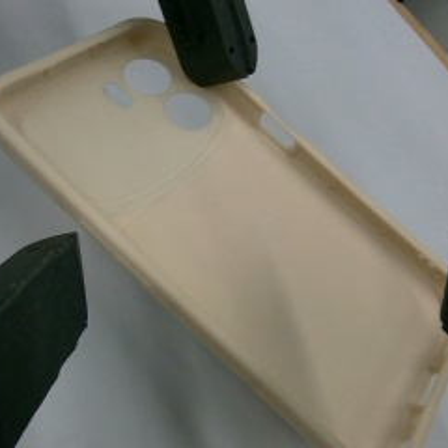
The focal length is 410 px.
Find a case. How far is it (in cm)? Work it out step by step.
Location: (264, 249)
Opposite edges: (54, 52), (435, 410)
Size in pixels = sqrt((435 - 54)**2 + (410 - 52)**2) = 523 px
Physical size ~ 17.5 cm
Depth = focal length * physical size / size in pixels = 410 * 17.5 / 523 = 13.7 cm
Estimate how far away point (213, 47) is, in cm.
14.2
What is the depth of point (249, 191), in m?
0.148
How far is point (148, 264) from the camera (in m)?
0.114
